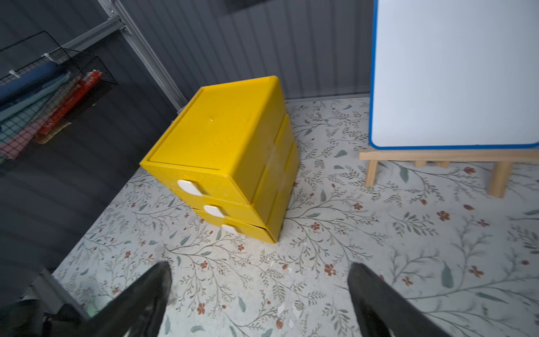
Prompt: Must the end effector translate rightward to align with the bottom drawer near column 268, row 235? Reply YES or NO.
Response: YES.

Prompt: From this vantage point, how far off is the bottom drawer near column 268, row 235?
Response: 0.354 meters.

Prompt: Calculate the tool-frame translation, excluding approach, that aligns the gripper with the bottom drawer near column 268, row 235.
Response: 0.012 meters right, 0.181 meters down.

